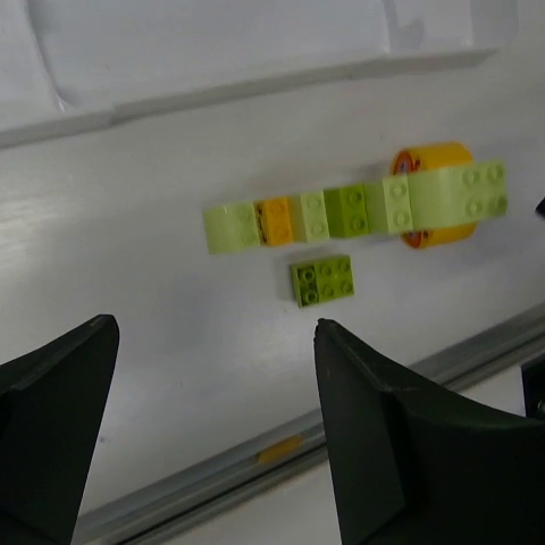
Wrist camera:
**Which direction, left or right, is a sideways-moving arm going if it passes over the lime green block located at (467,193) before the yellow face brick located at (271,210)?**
Left

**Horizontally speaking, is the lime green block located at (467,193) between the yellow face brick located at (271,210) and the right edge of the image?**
Yes

